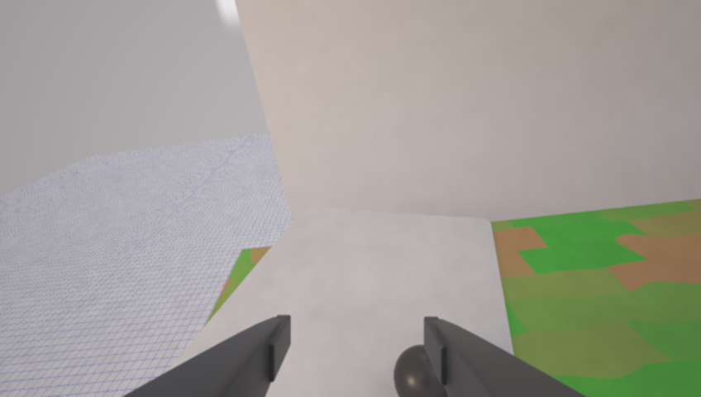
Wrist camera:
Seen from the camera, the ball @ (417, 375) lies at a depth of 18.2 cm.
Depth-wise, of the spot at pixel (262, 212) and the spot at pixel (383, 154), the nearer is the spot at pixel (383, 154).
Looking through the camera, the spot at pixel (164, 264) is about 189.4 cm away.
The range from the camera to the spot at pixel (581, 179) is 69.7 cm.
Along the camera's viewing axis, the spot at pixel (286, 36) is 53.7 cm out.
